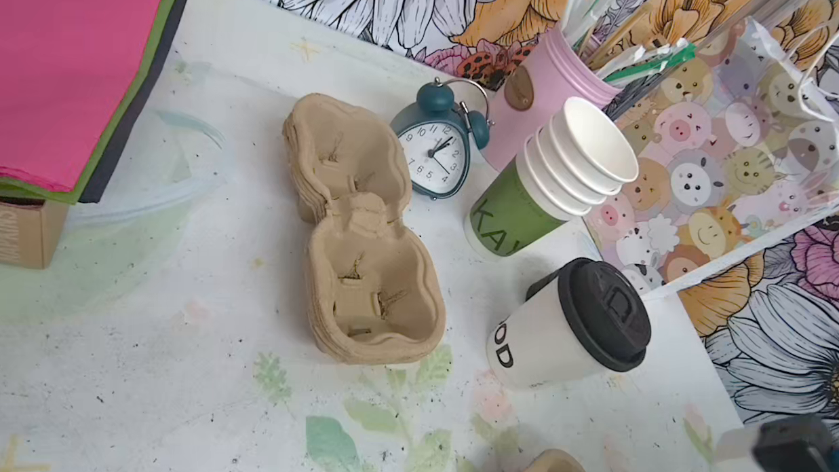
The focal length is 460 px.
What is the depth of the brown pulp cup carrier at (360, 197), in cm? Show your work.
Actual size ≈ 20.8 cm
Edges: (347, 104), (384, 363)
Size in the image = sqrt((384 - 347)^2 + (363 - 104)^2) = 262 px
Depth = focal length * actual size / size in the image = 460 * 20.8 / 262 = 36.5 cm
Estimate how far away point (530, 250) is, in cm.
55.2
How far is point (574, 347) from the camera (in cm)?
34.6
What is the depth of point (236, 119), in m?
0.40
